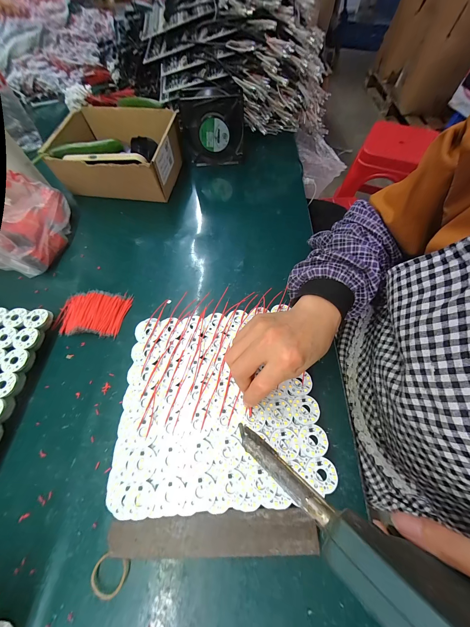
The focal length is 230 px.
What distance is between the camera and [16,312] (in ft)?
1.088

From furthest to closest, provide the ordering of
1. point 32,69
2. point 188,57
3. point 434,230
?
point 32,69
point 188,57
point 434,230

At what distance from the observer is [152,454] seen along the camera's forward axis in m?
0.250

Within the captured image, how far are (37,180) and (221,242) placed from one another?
13.83 inches

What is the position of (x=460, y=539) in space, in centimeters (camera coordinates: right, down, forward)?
(14.8, 14.8, 15.0)

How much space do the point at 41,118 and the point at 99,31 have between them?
1.959 feet

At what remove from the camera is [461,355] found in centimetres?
16.2

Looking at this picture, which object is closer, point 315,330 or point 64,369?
point 315,330

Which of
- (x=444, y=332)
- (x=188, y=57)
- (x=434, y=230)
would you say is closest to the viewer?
(x=444, y=332)

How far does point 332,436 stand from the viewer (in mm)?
267

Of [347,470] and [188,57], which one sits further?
[188,57]

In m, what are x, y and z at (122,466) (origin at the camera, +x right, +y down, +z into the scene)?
(-0.122, 0.165, 0.247)

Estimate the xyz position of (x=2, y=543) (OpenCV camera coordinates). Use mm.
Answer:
(-239, 236, 235)

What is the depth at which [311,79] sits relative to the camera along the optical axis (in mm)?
473

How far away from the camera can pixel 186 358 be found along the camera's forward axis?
296mm

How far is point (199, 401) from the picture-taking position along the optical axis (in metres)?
0.271

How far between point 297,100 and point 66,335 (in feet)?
2.100

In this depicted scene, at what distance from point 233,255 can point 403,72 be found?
7.287 feet

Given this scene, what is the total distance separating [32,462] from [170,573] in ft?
0.648

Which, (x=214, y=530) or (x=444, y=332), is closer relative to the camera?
(x=444, y=332)

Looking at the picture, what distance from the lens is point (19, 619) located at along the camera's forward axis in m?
0.213

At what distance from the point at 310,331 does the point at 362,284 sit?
9.9 centimetres

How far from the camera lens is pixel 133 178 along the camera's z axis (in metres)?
0.416
